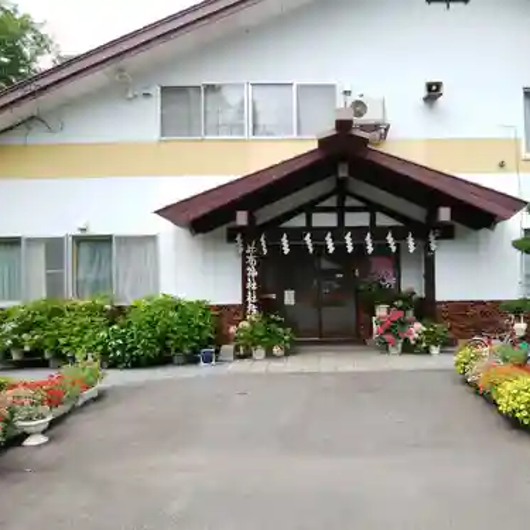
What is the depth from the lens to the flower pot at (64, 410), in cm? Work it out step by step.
Edges: (51, 415), (74, 403)
Actual size across the line of sight ≈ 30.7 cm
Apparent size = √((74 − 51)² + (415 − 403)²) = 26 px
Focal length ≈ 540 px
Distance = focal length × actual size ÷ apparent size = 540 × 30.7 ÷ 26 = 637.6 cm
